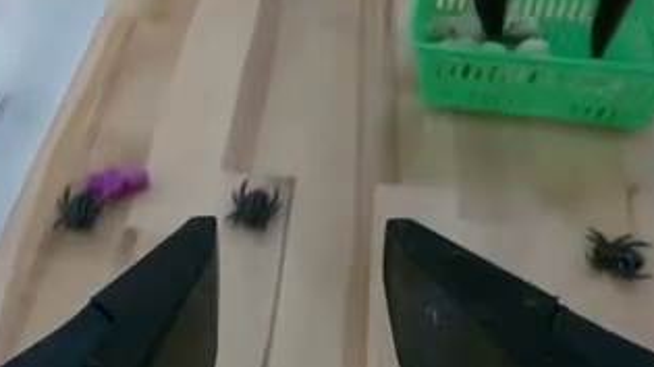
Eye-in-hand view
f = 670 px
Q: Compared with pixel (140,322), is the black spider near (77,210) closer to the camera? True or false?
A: false
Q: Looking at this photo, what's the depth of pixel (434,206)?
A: ~36.9 cm
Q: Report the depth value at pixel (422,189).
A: ~37.5 cm
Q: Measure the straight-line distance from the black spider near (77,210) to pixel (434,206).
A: ~19.2 cm
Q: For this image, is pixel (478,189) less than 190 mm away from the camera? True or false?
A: false
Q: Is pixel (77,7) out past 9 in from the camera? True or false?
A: true
